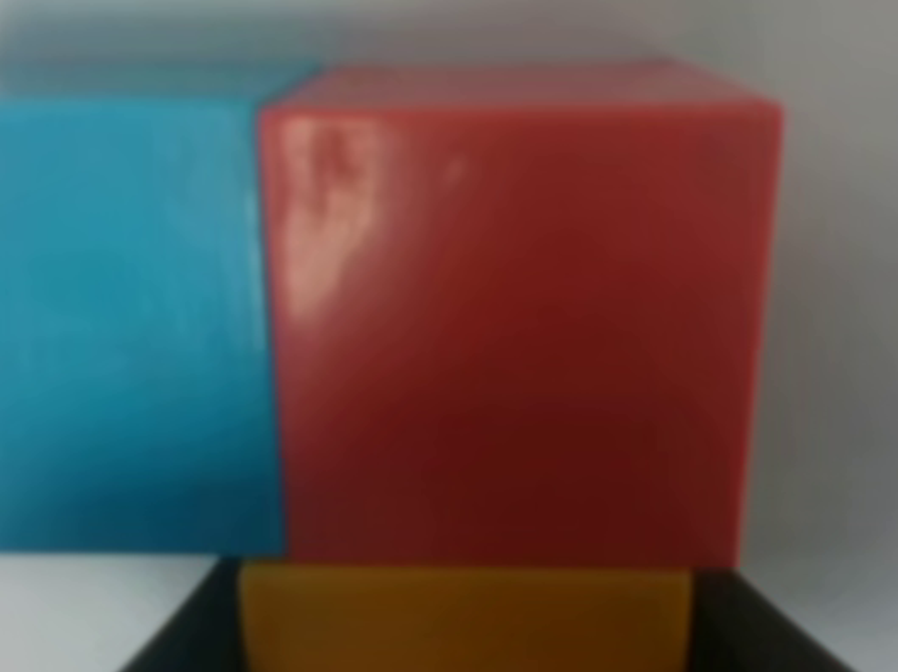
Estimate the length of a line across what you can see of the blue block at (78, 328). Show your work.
Actual span ≈ 4.2 cm
Edge pixels: (78, 99), (78, 550)
Span in the image = 550 - 99 = 451 px
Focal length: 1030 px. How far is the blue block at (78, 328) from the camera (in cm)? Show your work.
Distance from the camera = focal length × actual span / span in the image = 1030 × 4.2 / 451 = 9.6 cm
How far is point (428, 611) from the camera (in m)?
0.097
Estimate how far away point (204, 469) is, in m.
0.094
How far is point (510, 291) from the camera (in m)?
0.086
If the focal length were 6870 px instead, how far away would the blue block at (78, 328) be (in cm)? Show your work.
Distance from the camera = focal length × actual span / span in the image = 6870 × 4.2 / 451 = 64.0 cm
